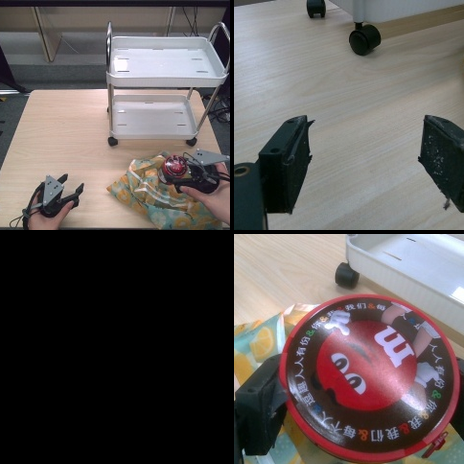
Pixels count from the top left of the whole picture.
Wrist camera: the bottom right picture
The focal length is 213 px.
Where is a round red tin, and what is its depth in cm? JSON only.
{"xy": [369, 378], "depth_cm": 7.7}
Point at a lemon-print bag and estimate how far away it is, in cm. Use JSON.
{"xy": [253, 346], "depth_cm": 18.6}
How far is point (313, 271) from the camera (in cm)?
36.6
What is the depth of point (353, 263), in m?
0.297
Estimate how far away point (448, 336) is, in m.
0.285
